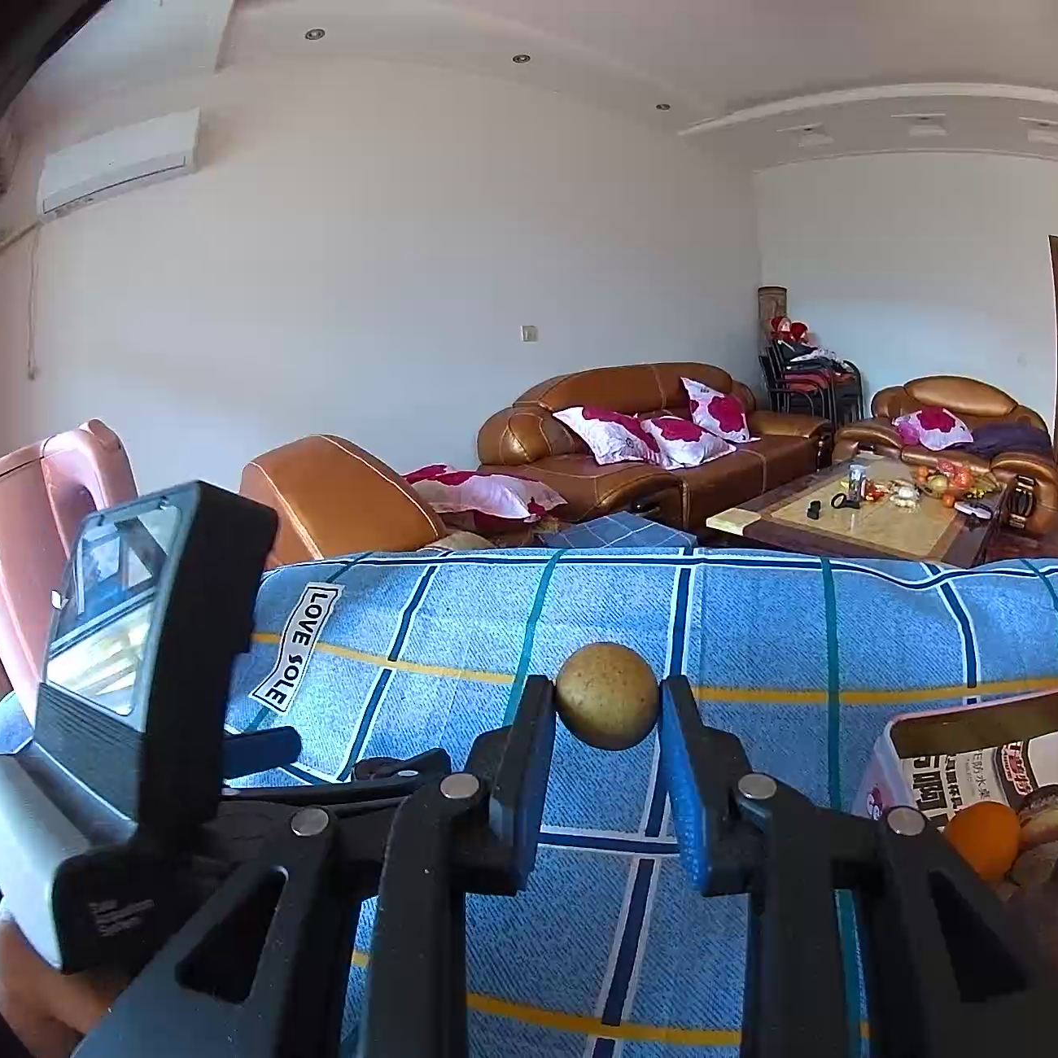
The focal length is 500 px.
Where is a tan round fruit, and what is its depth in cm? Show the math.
Position in the image: (606, 688)
Opposite edges: (607, 643), (607, 749)
Apparent span = 749 - 643 = 106 px
Actual span ≈ 2.5 cm
Distance from the camera = focal length × actual span / apparent span = 500 × 2.5 / 106 = 11.8 cm
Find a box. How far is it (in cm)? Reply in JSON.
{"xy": [950, 729], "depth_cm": 16.4}
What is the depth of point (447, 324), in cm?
215.1
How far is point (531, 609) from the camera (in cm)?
27.2
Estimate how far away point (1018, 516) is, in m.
2.124
